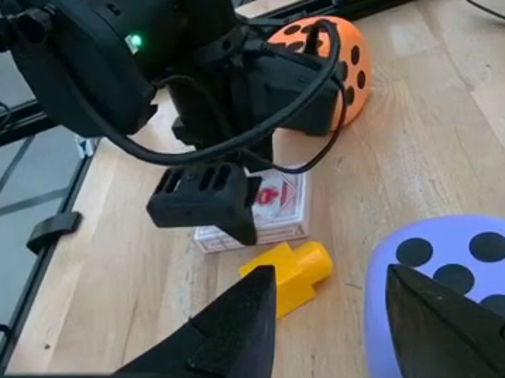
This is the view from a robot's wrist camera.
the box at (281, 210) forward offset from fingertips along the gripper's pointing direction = 9.0 inches
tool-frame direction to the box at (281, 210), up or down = down
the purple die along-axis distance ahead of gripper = 3.3 inches
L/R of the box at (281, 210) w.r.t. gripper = left
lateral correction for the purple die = right
